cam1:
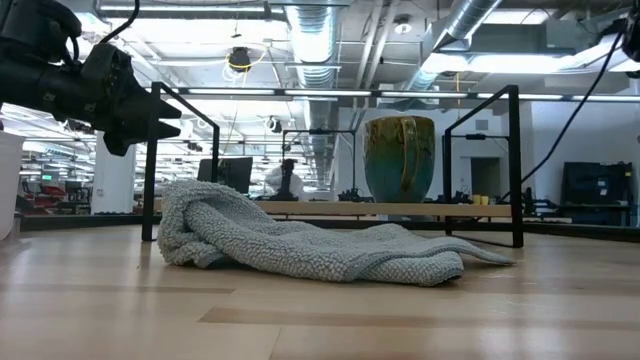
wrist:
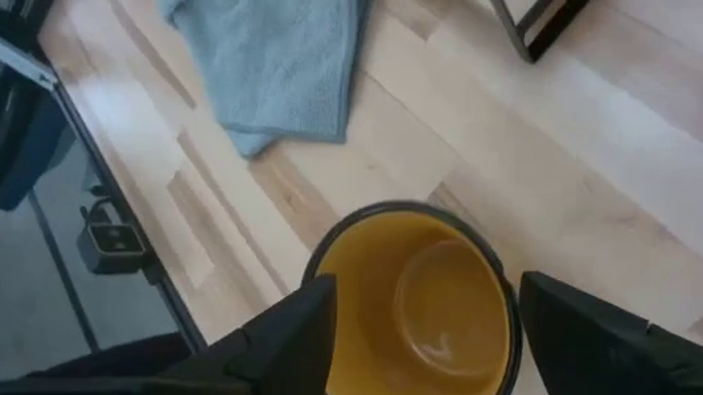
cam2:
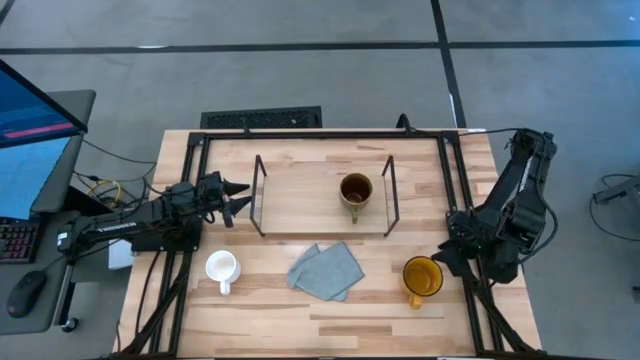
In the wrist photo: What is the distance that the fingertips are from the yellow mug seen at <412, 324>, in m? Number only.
0.181

